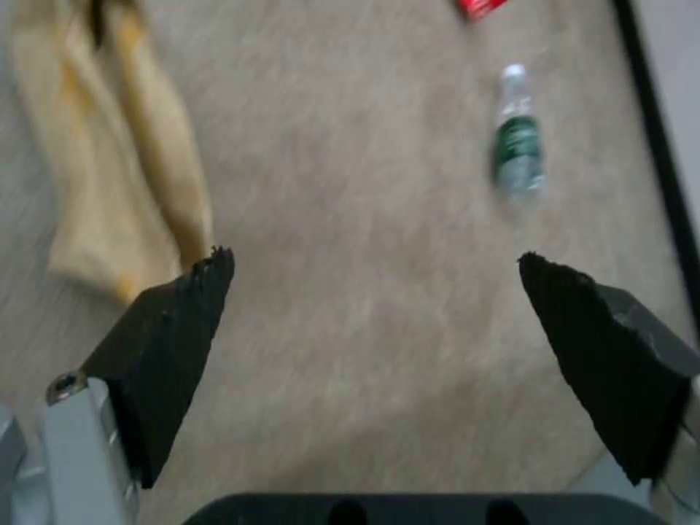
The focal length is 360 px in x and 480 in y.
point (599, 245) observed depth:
648 millimeters
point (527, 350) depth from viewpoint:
476 millimeters
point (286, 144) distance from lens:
330 millimeters
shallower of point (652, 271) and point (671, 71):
point (652, 271)
